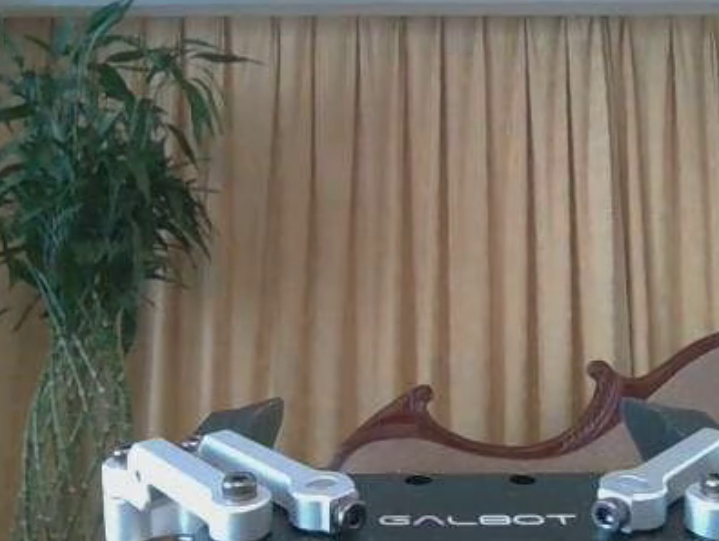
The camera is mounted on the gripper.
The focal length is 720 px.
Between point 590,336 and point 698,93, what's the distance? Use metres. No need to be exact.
1.10
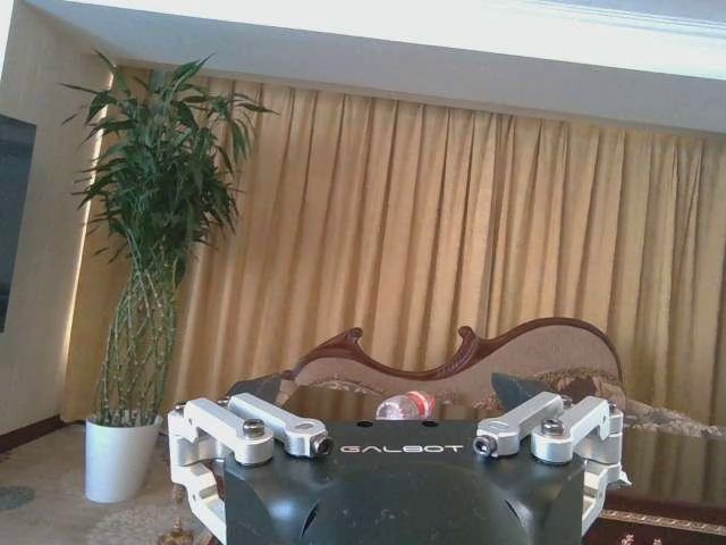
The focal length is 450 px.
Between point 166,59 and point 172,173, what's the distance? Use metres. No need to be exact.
0.98
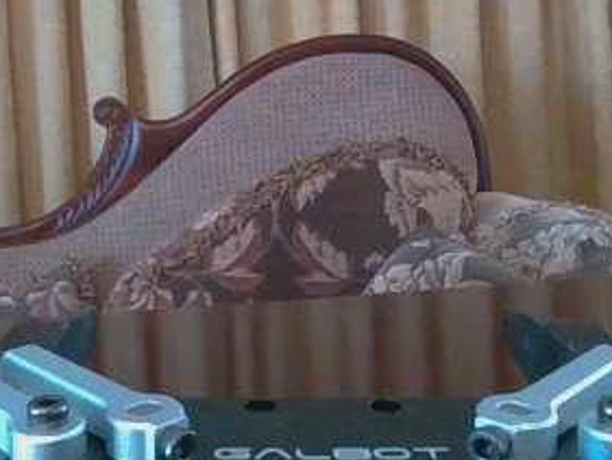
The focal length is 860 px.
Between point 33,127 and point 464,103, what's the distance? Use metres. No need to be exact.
1.17
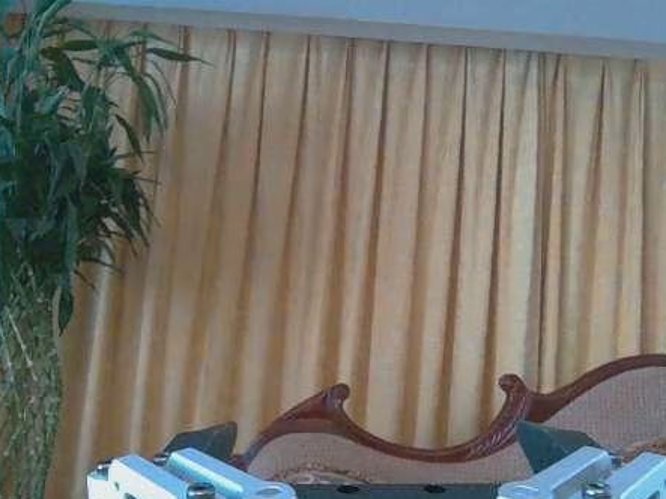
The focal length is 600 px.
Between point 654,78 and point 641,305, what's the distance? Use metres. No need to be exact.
1.01
